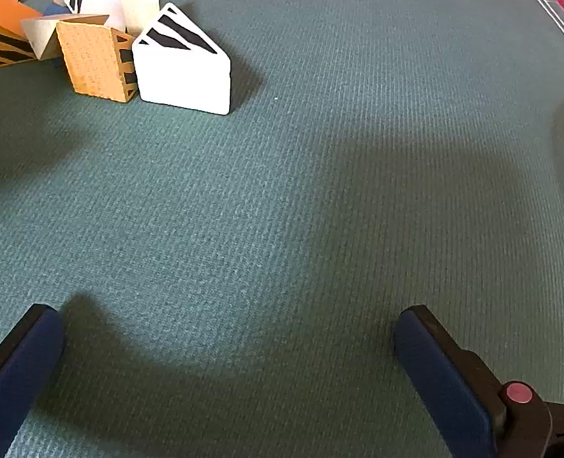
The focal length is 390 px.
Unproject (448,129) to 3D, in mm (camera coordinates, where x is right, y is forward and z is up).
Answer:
(82, 175, 46)

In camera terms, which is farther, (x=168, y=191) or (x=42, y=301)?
(x=168, y=191)

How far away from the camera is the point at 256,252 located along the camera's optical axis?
131 mm

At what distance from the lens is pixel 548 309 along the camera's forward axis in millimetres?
130

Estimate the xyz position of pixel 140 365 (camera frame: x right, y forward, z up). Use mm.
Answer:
(-40, 106, -41)

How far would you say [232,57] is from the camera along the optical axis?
0.610 ft

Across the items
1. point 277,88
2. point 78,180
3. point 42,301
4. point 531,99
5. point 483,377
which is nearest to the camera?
point 483,377

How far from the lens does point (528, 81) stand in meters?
0.216

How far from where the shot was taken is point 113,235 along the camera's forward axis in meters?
0.127

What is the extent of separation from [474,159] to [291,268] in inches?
4.11

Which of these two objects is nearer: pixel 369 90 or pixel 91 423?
pixel 91 423

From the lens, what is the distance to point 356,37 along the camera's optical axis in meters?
0.209

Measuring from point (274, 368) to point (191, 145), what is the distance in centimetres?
9.1

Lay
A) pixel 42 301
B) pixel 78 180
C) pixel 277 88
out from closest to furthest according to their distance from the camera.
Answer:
pixel 42 301 → pixel 78 180 → pixel 277 88

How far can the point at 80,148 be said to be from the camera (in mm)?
145

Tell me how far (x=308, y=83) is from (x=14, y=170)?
0.140 metres

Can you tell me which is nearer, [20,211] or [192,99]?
[20,211]

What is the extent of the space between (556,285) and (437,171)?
74 mm

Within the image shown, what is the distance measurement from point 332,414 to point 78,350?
0.255 ft

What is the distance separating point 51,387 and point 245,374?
0.059 m

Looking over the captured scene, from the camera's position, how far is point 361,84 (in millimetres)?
184

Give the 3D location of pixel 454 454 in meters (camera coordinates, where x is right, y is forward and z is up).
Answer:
(0.041, 0.074, -0.052)

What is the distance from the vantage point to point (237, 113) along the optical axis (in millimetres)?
164
